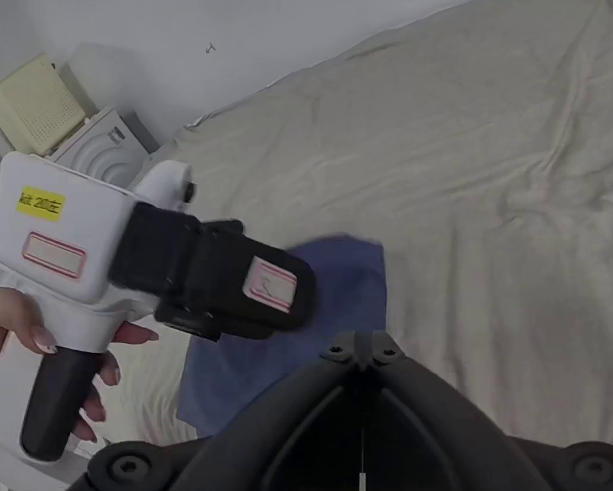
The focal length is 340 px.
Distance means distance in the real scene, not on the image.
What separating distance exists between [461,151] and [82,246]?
37.9cm

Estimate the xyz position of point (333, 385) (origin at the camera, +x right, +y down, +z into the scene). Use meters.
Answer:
(0.006, 0.037, 0.085)

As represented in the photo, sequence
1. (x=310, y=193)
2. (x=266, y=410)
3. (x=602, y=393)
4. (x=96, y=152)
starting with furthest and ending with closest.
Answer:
(x=96, y=152)
(x=310, y=193)
(x=602, y=393)
(x=266, y=410)

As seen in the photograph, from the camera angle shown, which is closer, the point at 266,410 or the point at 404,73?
the point at 266,410

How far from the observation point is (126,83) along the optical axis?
1.438 metres

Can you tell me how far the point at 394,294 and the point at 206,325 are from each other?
0.183m

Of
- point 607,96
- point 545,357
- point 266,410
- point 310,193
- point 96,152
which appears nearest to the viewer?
point 266,410

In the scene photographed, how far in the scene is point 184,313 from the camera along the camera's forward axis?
163mm

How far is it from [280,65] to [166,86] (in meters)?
0.603

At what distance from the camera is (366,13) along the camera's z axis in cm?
95.8

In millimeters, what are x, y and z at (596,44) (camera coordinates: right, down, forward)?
(428, -284, 302)

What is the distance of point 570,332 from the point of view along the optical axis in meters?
0.184

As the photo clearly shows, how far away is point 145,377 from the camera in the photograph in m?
0.421

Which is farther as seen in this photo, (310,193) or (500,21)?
(500,21)

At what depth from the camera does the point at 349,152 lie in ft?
1.607

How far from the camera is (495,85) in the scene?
0.395 metres

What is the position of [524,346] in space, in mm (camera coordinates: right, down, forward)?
(150, 79, 202)

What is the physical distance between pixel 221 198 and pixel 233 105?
2.338ft

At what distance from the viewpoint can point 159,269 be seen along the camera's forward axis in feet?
0.479

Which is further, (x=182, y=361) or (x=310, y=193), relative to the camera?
(x=310, y=193)

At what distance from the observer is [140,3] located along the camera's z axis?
1.098 m

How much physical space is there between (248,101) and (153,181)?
3.406 ft

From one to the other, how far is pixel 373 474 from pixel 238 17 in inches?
54.81
